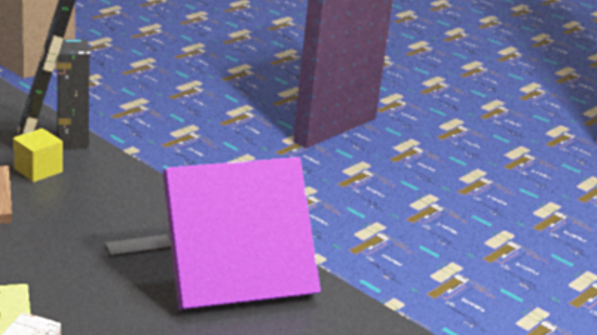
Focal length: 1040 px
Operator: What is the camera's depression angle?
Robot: Approx. 28°
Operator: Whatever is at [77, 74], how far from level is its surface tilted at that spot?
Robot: Approx. 90°
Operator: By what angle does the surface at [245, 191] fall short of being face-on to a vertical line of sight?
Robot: Approx. 49°
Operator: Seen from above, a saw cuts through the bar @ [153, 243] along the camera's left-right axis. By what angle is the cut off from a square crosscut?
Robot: Approx. 63°
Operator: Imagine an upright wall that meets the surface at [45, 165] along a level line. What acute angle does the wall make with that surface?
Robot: Approx. 0°
